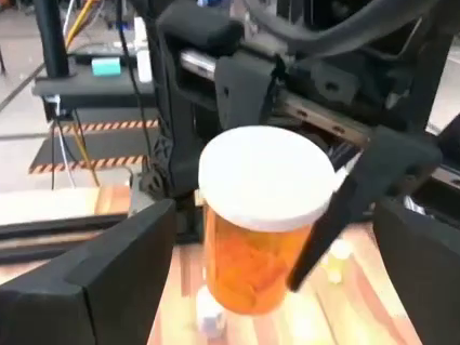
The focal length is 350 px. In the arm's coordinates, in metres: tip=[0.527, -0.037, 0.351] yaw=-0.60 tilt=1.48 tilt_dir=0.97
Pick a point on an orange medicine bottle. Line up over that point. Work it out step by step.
Orange medicine bottle: pixel (266, 172)
Going straight down, the gripper lands at: (276, 214)
Gap right in the image ≈ -0.003 m
Gap up in the image ≈ 0.010 m
Image right, in the arm's axes = (cos(yaw), sin(yaw)) = (cos(-0.60), sin(-0.60)) = (0.825, -0.565)
Image up, in the arm's axes = (-sin(yaw), cos(yaw)) = (0.565, 0.825)
Move = gap right · image right + gap up · image up = -0.003 · (0.825, -0.565) + 0.010 · (0.565, 0.825) = (0.003, 0.010) m
New position = tip + move = (0.527, -0.037) + (0.003, 0.010) = (0.530, -0.027) m
Distance to move = √(0.003² + 0.010²) = 0.010 m
Lined up before moving (within 0.02 m)? 0.010 < 0.02, so yes
